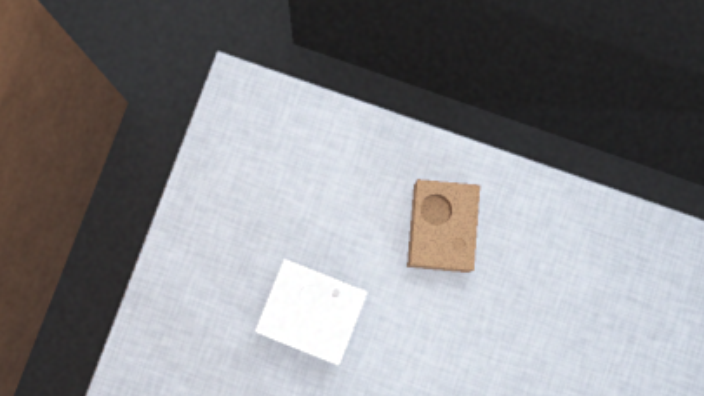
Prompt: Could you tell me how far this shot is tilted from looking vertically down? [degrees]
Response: 8 deg.

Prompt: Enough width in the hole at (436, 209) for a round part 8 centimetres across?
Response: No.

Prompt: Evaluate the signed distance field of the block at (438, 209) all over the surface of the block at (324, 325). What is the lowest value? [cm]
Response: 6 centimetres.

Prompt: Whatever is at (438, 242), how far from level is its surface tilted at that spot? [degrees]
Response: 0 deg.

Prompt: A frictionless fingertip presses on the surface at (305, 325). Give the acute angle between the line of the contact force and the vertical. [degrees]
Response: 0 deg.

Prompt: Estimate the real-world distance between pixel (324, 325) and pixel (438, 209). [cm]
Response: 20 centimetres.

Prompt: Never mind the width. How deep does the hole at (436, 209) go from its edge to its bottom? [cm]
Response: 2 centimetres.

